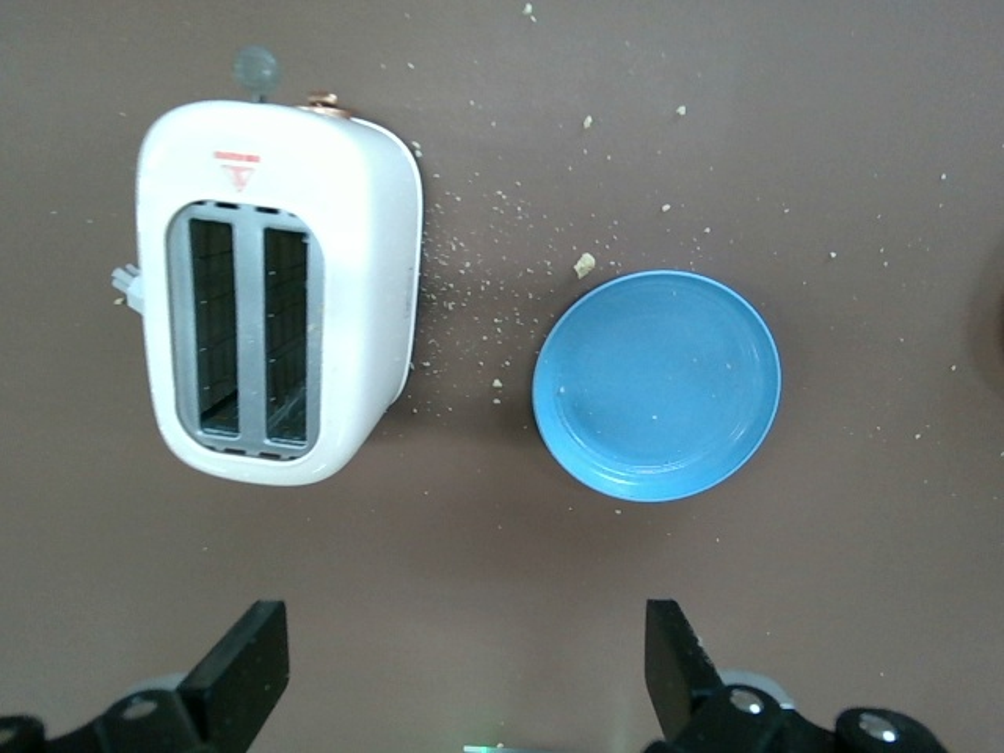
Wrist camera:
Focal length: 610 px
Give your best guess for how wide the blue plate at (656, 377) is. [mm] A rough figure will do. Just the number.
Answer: 197
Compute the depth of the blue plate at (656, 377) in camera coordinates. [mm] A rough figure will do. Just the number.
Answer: 504
